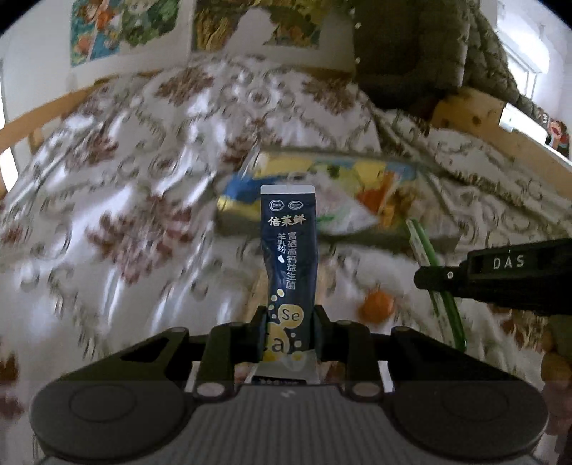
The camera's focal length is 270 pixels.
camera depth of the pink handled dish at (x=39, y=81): not in view
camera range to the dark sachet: 17.0 cm
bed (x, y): (x=150, y=171)
